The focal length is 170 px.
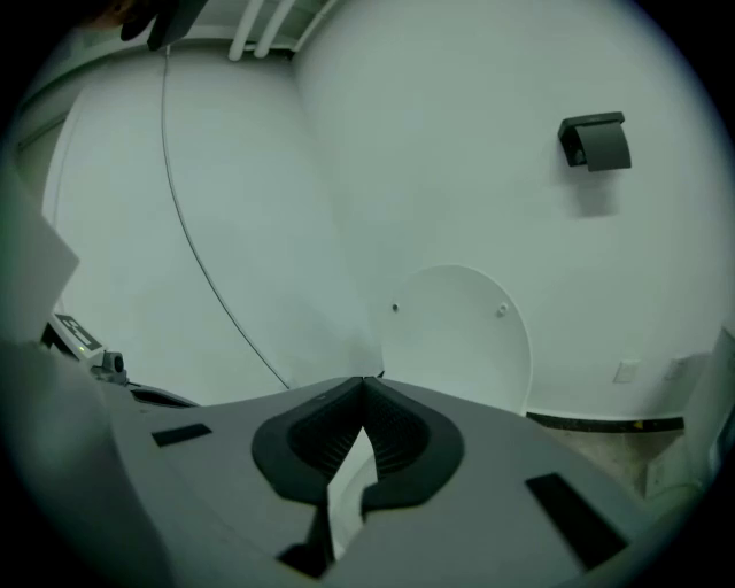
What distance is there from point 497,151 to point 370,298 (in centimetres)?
88.1

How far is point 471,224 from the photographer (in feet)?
1.701

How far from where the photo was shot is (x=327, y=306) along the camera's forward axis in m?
0.945

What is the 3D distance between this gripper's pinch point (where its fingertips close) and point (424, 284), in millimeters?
328

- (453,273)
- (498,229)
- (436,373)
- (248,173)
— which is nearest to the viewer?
(453,273)

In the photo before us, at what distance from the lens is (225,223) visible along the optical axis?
626 mm

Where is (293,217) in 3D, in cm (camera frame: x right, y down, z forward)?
(-38.5, -38.8, 83.7)

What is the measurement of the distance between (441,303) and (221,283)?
2.722 ft

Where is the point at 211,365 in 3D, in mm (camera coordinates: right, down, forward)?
(-660, 319, 562)

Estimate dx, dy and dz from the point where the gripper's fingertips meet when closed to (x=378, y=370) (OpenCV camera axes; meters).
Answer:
(0.092, 0.510, 1.062)

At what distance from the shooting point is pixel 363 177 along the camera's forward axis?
2.492 ft

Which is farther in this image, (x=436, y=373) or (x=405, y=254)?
(x=405, y=254)

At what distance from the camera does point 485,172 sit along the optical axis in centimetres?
42.3

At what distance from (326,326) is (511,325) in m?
0.840

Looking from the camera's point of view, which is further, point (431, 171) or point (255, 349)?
point (255, 349)

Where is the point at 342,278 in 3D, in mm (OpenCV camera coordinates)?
(-140, -75, 1016)

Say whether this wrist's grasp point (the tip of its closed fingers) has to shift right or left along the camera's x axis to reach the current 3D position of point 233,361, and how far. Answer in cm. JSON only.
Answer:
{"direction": "left", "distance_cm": 57.7}

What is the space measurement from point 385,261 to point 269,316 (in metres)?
0.615

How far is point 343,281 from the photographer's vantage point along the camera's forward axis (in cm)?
102.2

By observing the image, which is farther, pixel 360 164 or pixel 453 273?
pixel 360 164

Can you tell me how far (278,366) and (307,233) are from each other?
2.295ft

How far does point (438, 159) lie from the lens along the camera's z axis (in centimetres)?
50.5

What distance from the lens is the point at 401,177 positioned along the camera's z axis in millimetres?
631

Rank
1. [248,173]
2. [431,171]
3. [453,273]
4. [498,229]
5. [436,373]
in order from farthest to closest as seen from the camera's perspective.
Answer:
[248,173] → [431,171] → [498,229] → [436,373] → [453,273]

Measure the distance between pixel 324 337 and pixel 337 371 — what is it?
229 millimetres

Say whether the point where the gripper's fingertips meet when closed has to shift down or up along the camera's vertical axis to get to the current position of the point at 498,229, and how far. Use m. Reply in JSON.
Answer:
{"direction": "up", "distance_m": 0.252}

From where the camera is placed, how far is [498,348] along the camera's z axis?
0.915 ft
